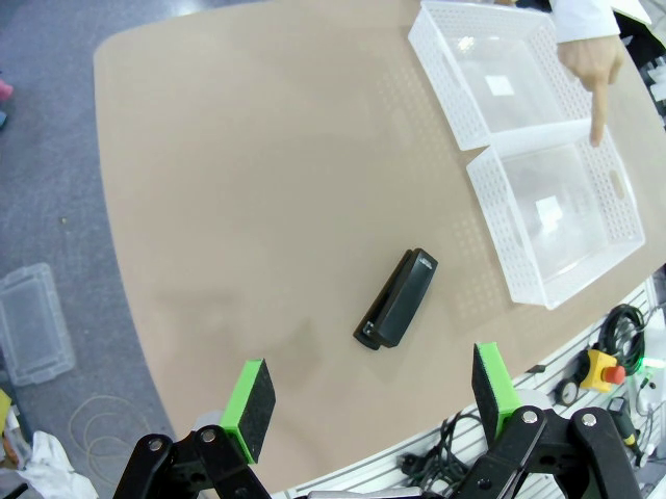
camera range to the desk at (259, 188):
0.403 meters
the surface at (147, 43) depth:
0.390 meters
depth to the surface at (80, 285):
1.085 meters
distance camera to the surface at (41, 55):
1.149 meters
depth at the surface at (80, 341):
1.056 meters
